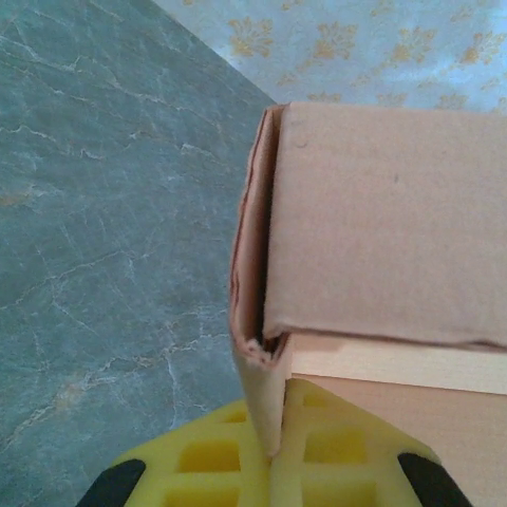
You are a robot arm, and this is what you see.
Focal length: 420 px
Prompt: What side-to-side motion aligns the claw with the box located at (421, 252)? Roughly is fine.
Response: right 0.02 meters

